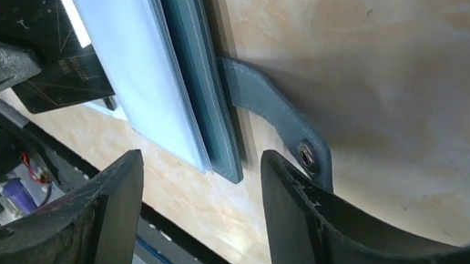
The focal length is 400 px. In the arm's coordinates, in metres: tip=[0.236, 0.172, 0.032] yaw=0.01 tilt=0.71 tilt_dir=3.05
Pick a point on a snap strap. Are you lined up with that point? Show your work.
Snap strap: at (298, 147)
Where the gripper would land if lowered straight down: (223, 136)
Error right in the image: about 0.030 m
Error up in the image: about 0.018 m (measured parallel to the ground, though from here the point appears below the landing spot)
Image right, in the arm's axes = (cos(yaw), sin(yaw)) = (cos(0.01), sin(0.01)) = (1.000, 0.010)
Image up, in the arm's axes = (-sin(yaw), cos(yaw)) = (-0.010, 1.000)
Move = error right * image right + error up * image up = 0.030 * (1.000, 0.010) + 0.018 * (-0.010, 1.000) = (0.030, 0.018) m
Target = tip + move = (0.236, 0.172) + (0.030, 0.018) = (0.266, 0.190) m
Distance to move = sqrt(0.030^2 + 0.018^2) = 0.035 m
Lined up (within 0.02 m)? 0.035 >= 0.02, so no
